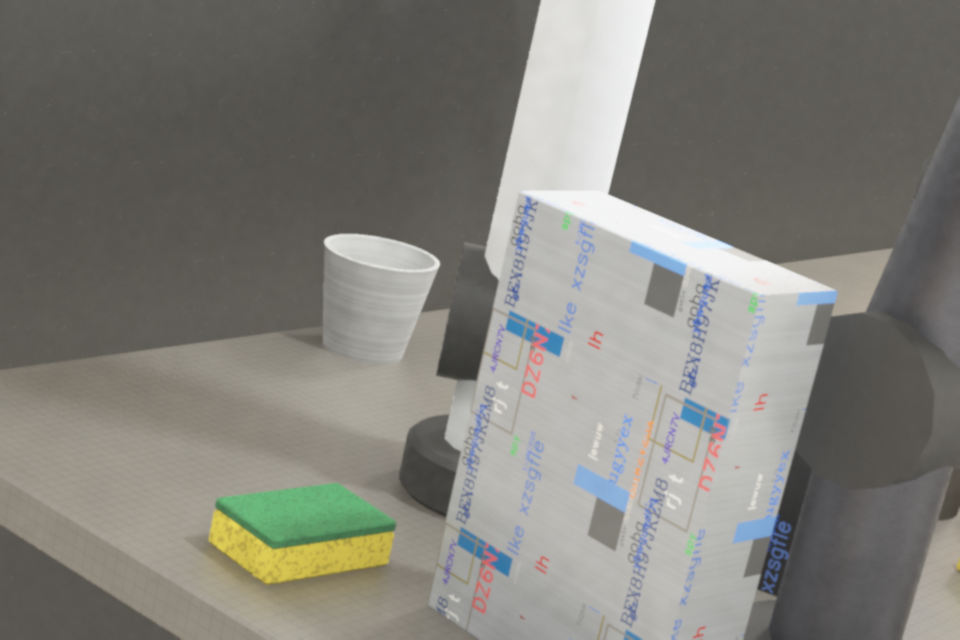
camera depth of point <778, 518> ... 113 cm
point <217, 566> z distance from camera ... 102 cm
Euclidean distance the cup near <373, 296> to the box near <626, 429> ... 48 cm
farther-by point <440, 316> vs the sponge near <301, 532> ... 54 cm
